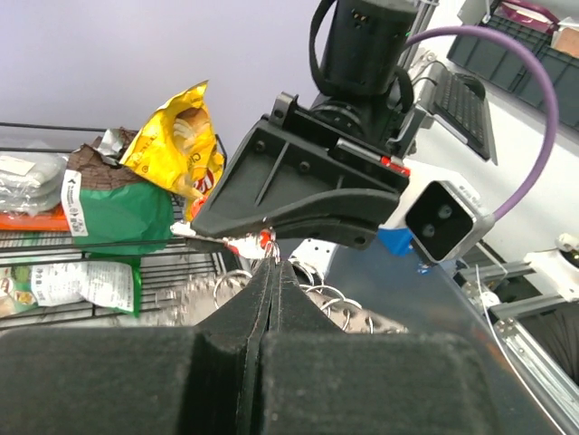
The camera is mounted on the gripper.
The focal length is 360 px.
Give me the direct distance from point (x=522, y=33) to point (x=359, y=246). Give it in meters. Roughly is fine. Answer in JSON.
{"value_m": 2.56}
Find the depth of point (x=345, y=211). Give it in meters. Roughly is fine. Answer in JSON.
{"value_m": 0.21}
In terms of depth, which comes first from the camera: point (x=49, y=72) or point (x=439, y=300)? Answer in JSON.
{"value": "point (x=49, y=72)"}
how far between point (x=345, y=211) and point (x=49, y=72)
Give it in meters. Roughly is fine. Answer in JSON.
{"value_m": 0.54}
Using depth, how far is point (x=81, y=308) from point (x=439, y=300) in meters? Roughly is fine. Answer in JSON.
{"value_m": 0.72}
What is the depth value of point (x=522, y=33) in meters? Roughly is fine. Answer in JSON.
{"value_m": 2.10}
